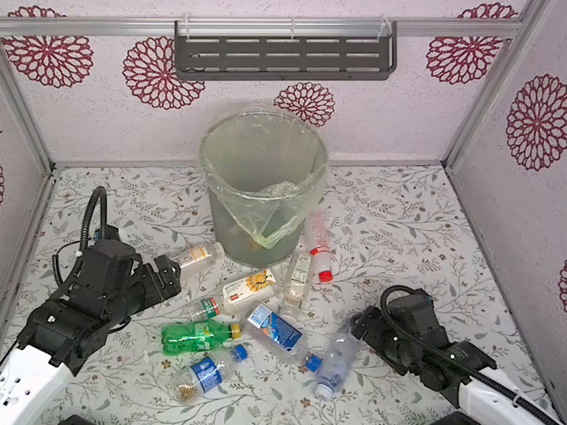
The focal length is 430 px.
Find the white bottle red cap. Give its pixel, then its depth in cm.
(316, 231), 102.0 cm
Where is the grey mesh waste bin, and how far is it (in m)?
(264, 181), 0.809 m
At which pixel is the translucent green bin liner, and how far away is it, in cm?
(278, 161), 97.0 cm
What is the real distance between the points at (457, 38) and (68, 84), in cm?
94.9
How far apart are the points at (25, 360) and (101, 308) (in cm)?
10.3
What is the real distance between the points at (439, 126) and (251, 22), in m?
0.62
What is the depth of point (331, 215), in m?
1.13
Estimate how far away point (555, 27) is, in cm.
88.5
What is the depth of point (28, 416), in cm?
46.3
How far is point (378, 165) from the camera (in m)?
1.25
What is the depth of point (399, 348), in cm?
70.8
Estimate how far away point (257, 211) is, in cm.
80.5
